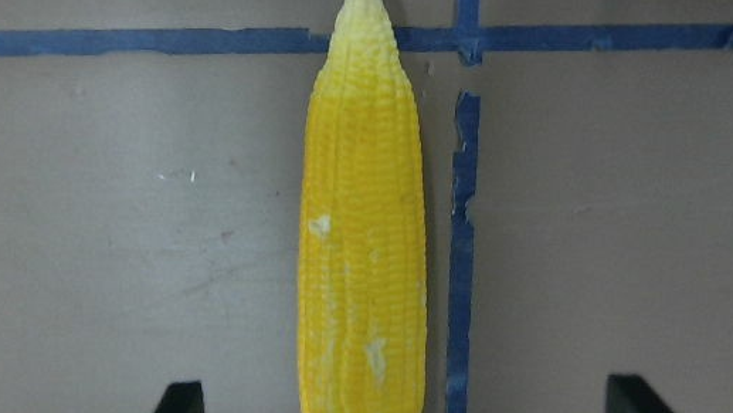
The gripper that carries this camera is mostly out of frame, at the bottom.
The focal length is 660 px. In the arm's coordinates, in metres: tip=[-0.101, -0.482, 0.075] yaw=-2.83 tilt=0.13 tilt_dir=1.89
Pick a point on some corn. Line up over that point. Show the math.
Corn: pixel (362, 263)
Going straight down, the gripper lands at: (384, 271)
Offset right in the picture ~ -0.008 m
Offset up in the picture ~ 0.004 m
Picture right, in the arm's axes = (cos(yaw), sin(yaw)) = (cos(-2.83), sin(-2.83)) = (-0.952, -0.307)
Picture up, in the arm's axes = (-sin(yaw), cos(yaw)) = (0.307, -0.952)
Move = offset right * picture right + offset up * picture up = -0.008 * (-0.952, -0.307) + 0.004 * (0.307, -0.952) = (0.009, -0.001) m
Target = tip + move = (-0.101, -0.482) + (0.009, -0.001) = (-0.092, -0.483) m
Distance to move = sqrt(0.009**2 + (-0.001)**2) = 0.009 m
Already lined up (within 0.02 m)? 0.009 < 0.02, so yes
